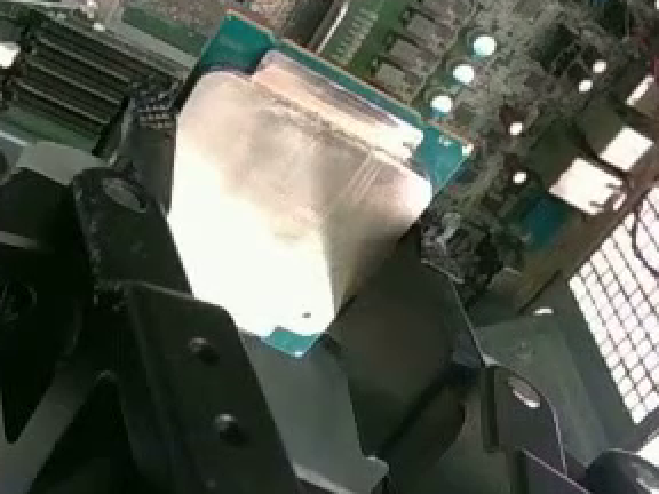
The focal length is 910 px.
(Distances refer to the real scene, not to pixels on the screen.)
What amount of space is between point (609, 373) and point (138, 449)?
26.6 centimetres

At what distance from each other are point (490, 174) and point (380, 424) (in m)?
0.252

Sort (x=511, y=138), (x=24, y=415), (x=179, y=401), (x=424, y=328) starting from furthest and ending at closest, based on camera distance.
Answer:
(x=511, y=138) > (x=424, y=328) > (x=24, y=415) > (x=179, y=401)

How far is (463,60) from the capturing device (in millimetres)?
337

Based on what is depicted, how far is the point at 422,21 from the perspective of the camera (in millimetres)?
325

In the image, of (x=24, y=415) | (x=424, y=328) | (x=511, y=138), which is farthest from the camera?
(x=511, y=138)

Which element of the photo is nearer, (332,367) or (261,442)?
(261,442)

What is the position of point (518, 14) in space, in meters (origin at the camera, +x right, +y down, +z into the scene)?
(0.066, -0.082, 0.332)

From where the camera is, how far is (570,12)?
33.3cm

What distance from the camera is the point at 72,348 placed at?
95 mm

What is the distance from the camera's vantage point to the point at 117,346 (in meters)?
0.085

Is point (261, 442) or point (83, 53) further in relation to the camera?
point (83, 53)

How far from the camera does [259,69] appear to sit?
142 mm

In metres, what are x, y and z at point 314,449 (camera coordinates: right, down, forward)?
(-0.005, 0.066, 0.298)

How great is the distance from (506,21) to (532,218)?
3.30 inches

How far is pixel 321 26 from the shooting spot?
32.6 centimetres

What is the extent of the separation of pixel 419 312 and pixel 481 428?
0.030 m

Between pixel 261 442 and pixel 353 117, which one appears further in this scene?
pixel 353 117

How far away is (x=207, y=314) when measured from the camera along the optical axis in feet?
0.300

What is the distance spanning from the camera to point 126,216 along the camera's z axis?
0.352 feet

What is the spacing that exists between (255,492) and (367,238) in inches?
3.13

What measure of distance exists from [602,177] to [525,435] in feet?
0.805

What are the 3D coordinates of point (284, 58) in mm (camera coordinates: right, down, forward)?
(-7, -30, 143)
